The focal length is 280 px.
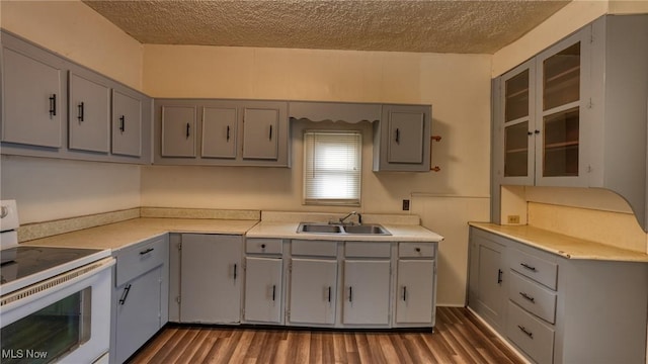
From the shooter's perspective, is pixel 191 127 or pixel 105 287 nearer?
pixel 105 287

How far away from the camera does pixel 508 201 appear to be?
2.89m

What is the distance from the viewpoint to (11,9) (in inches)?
69.3

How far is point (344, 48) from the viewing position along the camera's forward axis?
9.67 feet

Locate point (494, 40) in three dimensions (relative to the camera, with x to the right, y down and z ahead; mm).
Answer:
(1655, -1370, 2754)

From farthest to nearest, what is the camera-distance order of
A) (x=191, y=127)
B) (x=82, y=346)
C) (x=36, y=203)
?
(x=191, y=127) > (x=36, y=203) > (x=82, y=346)

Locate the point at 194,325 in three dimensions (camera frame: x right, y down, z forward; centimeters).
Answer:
(-113, 126, 249)

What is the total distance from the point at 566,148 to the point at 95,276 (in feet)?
10.3

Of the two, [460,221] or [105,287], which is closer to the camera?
[105,287]

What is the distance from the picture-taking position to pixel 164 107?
2689mm

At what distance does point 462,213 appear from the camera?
3.03m

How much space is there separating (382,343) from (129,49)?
3.58 m

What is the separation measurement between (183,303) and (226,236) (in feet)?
2.24

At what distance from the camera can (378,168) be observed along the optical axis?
276 cm

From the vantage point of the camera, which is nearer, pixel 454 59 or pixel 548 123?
pixel 548 123

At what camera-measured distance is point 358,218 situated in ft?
9.64

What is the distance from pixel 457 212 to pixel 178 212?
2943 millimetres

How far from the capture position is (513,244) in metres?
2.28

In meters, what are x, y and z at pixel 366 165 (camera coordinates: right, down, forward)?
(0.45, -0.18, 3.03)

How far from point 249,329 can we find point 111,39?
2.87 metres

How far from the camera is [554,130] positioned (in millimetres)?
2184

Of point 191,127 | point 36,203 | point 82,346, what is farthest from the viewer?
point 191,127

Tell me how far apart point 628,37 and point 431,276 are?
6.74 ft
